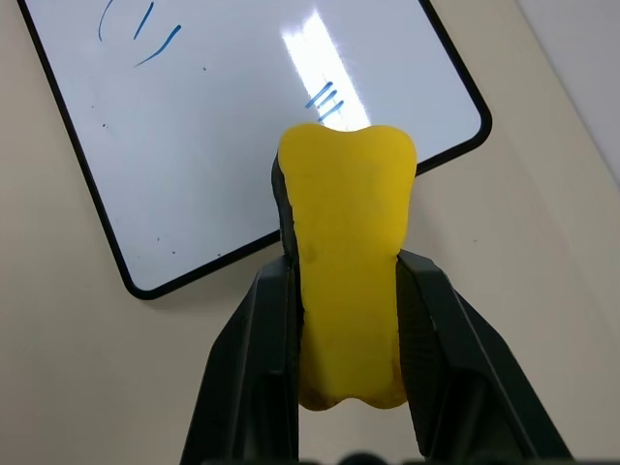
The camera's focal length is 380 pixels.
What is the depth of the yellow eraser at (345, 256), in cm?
9.3
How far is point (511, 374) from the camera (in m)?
0.064
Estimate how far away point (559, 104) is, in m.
0.229
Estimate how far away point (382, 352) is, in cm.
8.6
